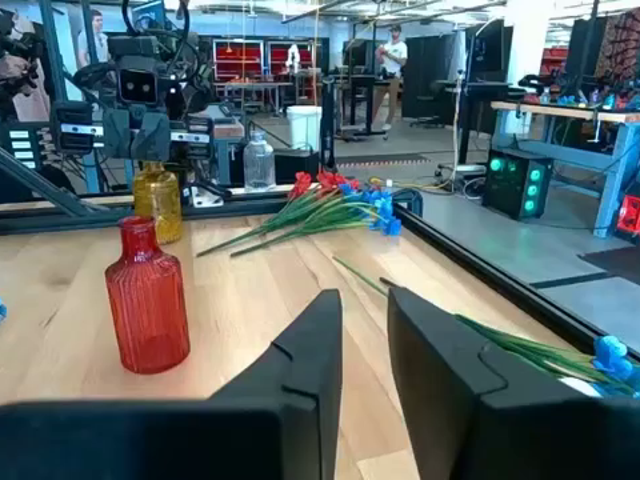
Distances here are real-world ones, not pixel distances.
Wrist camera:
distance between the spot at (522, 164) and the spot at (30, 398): 364.0 cm
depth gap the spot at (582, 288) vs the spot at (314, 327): 223.0 cm
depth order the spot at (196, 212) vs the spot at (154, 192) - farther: the spot at (196, 212)
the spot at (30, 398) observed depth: 33.3 cm
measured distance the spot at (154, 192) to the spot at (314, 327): 57.6 cm
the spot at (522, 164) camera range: 340.7 cm
